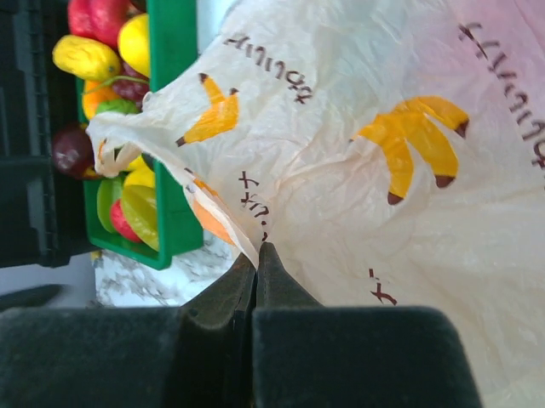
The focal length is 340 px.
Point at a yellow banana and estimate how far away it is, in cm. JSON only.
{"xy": [405, 123], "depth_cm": 22.5}
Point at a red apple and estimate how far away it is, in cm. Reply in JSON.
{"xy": [120, 224], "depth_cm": 42.6}
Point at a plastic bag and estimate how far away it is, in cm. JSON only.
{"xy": [421, 212], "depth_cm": 22.1}
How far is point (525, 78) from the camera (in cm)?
19.2
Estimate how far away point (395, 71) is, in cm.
22.8
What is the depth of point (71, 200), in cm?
50.1
